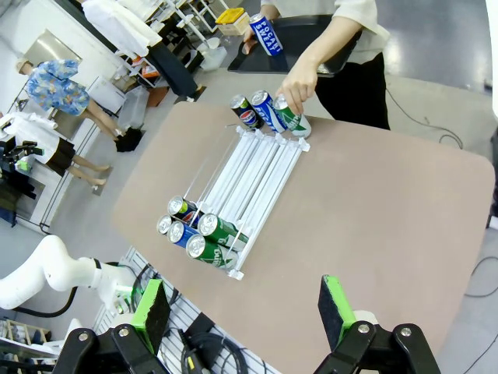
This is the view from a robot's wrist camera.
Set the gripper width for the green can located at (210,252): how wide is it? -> 4.4cm
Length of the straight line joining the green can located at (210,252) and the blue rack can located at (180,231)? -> 8.9cm
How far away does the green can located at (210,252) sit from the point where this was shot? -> 58.5cm
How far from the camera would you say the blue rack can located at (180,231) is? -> 62.0cm
